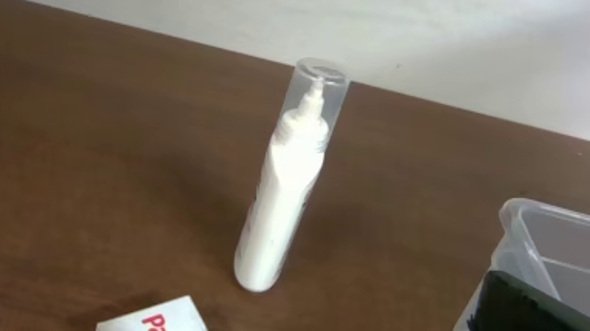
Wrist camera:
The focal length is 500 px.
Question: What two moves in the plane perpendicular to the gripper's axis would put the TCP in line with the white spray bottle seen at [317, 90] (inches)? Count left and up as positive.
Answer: [-1.6, -1.0]

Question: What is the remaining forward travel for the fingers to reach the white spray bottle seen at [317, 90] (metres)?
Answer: 0.168

